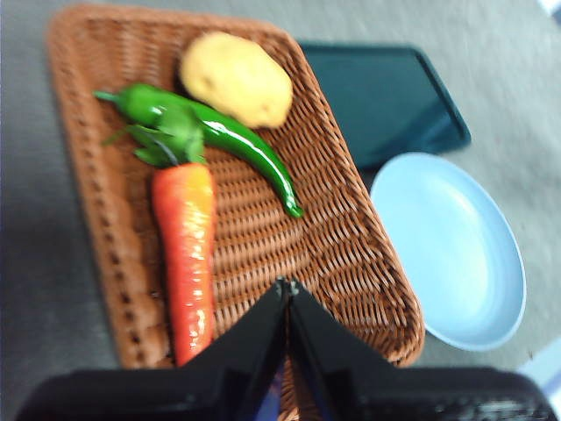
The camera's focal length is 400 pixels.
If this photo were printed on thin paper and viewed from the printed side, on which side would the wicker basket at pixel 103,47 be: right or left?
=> left
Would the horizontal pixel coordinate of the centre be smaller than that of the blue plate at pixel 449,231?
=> yes
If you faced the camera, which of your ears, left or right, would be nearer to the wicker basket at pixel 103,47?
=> right
